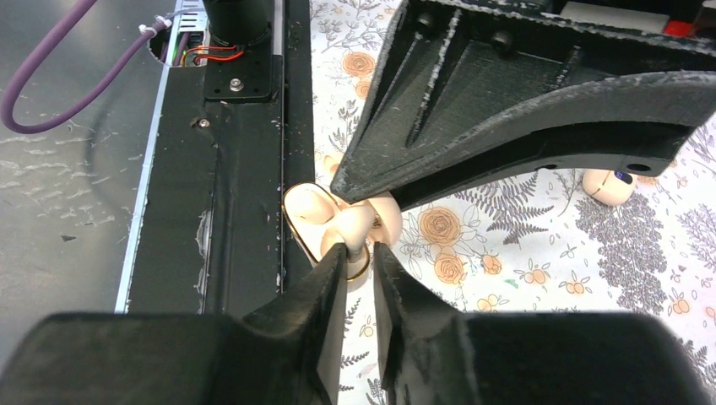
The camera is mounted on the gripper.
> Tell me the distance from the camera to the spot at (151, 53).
Looking through the camera, the spot at (151, 53) is about 0.406 m away.
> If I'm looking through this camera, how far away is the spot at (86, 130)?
The spot at (86, 130) lies at roughly 0.357 m from the camera.
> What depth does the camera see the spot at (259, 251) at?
The spot at (259, 251) appears at a camera distance of 0.318 m.
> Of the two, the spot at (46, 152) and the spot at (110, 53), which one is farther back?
Comparing how far the spot at (46, 152) and the spot at (110, 53) are from the camera, the farther is the spot at (110, 53).
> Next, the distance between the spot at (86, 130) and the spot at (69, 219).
Between the spot at (86, 130) and the spot at (69, 219), the distance is 0.098 m.
